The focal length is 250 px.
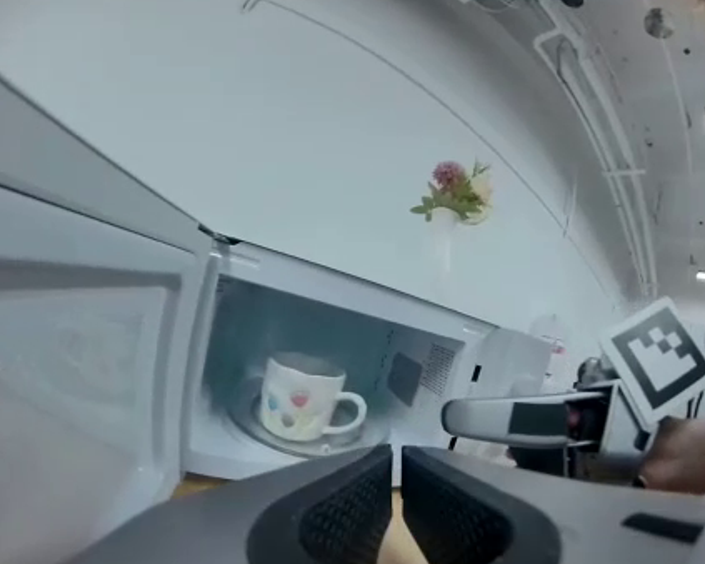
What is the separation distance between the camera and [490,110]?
137.7cm

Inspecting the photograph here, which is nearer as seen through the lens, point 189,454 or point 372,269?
point 189,454

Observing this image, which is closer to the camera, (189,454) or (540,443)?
(540,443)

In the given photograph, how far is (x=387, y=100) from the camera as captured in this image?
108.4 cm

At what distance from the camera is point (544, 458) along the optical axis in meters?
0.114

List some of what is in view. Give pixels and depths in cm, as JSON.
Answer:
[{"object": "cup", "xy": [299, 394], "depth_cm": 26.1}]

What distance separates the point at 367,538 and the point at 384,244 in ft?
3.487

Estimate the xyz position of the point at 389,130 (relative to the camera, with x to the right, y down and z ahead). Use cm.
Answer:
(14.9, -70.0, 109.2)

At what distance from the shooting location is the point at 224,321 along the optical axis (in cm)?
41.8

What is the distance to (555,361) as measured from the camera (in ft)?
4.810

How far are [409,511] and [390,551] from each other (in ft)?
0.627

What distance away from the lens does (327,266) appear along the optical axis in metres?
0.239

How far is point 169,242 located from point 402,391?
37.8 cm

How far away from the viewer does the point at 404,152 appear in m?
1.126

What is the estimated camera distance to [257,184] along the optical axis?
2.906 ft

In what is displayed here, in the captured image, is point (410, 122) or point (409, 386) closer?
point (409, 386)

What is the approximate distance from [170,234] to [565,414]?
25.0 cm

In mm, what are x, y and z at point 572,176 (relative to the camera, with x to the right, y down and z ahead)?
(2018, -1104, 1809)
